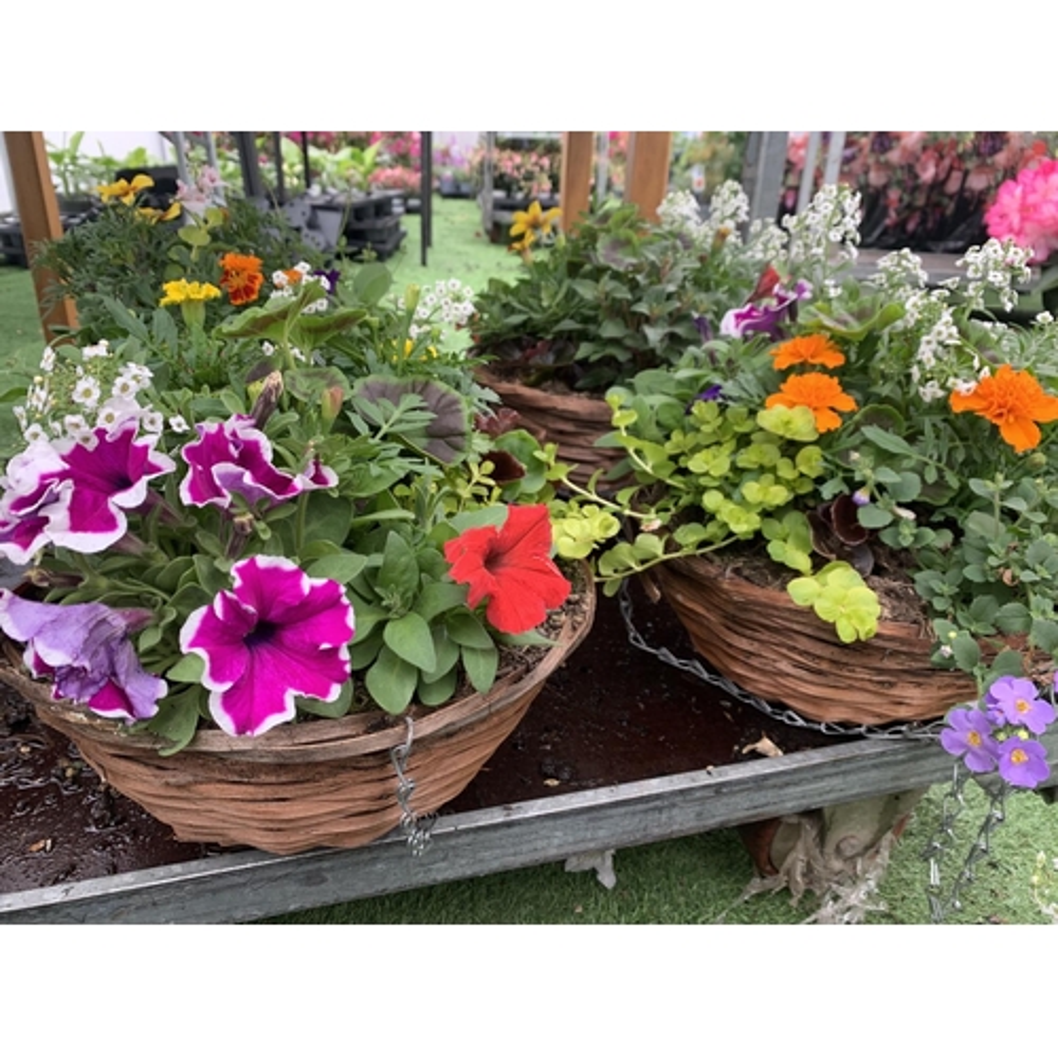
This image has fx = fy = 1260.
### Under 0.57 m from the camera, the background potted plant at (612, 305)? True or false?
false

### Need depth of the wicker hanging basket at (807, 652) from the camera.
0.812 m

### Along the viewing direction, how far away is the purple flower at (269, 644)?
0.640 m

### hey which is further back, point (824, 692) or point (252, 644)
point (824, 692)

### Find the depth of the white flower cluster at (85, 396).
0.640 m

